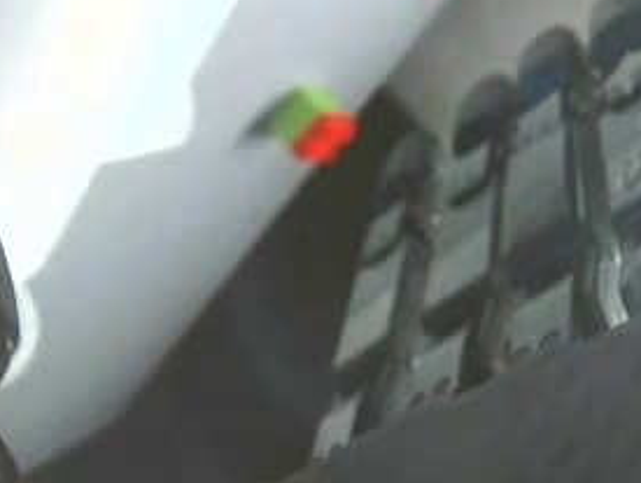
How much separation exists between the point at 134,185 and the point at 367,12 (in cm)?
15.8

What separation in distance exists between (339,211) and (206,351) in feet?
0.640

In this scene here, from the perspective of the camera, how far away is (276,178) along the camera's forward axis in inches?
22.22

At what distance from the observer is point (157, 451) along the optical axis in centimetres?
78.9

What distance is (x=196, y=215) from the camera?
0.505 metres

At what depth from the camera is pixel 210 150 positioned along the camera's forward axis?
1.425 feet

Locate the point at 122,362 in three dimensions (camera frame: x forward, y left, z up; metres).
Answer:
(0.670, 0.165, -0.103)

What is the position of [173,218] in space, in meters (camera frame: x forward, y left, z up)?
(0.479, 0.088, 0.014)

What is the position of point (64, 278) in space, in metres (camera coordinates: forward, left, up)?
(0.436, 0.137, -0.020)

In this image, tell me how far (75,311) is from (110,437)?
341 mm

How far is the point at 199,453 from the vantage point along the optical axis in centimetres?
78.8

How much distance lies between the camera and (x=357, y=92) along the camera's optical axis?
0.530m

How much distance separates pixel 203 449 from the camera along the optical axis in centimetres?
78.8

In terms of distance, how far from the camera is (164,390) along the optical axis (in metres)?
0.790

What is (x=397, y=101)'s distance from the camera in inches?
26.78
